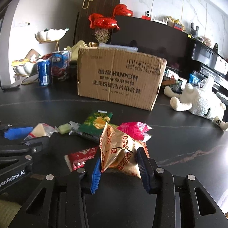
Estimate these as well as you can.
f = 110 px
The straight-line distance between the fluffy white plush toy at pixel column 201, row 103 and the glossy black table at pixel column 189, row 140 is 18.7 centimeters.
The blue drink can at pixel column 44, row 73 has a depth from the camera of 34.6 centimeters.
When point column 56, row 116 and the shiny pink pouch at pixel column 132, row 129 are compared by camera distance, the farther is point column 56, row 116.
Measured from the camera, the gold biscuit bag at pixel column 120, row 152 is 10.2 centimeters away.
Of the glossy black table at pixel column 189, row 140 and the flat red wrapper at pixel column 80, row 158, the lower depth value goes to the flat red wrapper.
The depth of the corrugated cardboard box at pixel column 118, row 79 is 26.6 centimeters.
